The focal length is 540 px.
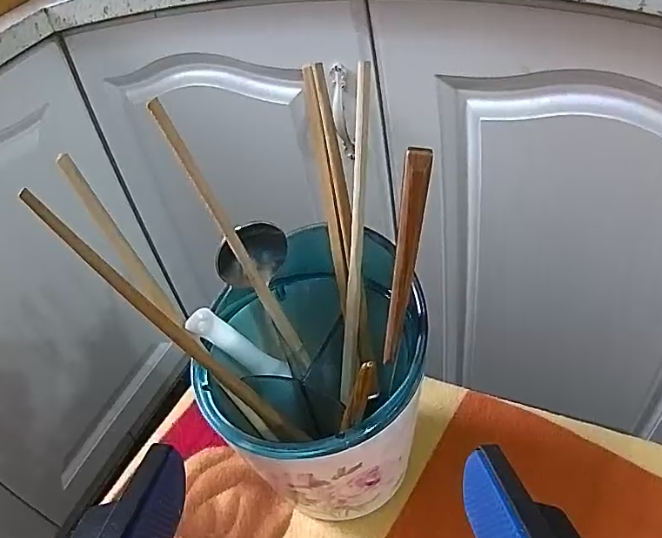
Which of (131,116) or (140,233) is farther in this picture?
(140,233)

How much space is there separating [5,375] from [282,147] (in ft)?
1.65

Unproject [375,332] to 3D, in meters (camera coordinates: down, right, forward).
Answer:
(0.035, 0.024, 0.293)

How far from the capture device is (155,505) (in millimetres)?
89

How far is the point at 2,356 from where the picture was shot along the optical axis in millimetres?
646

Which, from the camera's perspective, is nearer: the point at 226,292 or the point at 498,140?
the point at 226,292

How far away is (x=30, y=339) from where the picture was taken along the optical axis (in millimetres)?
690

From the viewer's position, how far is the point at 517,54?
0.41 m

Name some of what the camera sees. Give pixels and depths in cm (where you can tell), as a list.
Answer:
- teal insert [325,424]
- metal spoon [259,251]: 28.1 cm
- white utensil [225,341]: 27.8 cm

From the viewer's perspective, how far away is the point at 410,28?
1.448 feet

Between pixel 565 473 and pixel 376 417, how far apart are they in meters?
0.16

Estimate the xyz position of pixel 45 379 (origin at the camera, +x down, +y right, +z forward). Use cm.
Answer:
(16.1, -43.6, 72.4)

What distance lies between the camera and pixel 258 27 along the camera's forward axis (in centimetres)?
50.4

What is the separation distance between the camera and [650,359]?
1.842 feet

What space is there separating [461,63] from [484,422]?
0.30 m

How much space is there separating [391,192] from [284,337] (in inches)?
12.86

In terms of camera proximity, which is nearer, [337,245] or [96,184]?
[337,245]

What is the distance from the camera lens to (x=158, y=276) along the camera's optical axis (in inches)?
36.43
